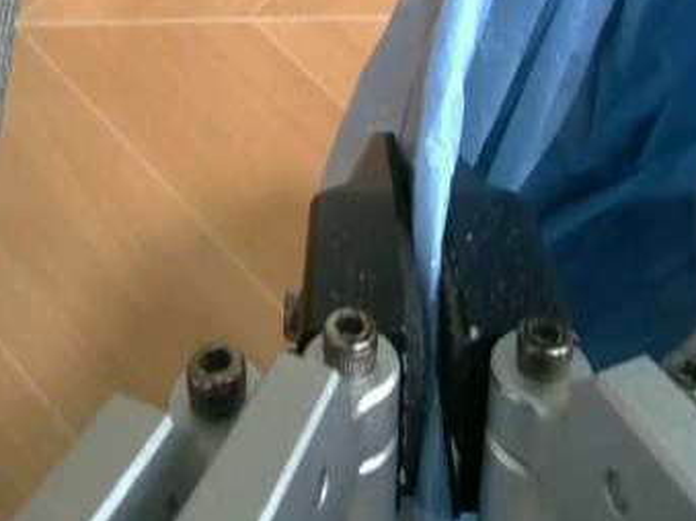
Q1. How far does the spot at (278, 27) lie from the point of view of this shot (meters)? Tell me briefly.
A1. The distance from the camera to the spot at (278, 27) is 0.587 m.

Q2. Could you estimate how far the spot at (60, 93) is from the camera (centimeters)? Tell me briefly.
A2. The distance from the camera to the spot at (60, 93) is 54.0 cm.

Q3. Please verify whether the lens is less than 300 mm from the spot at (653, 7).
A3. yes

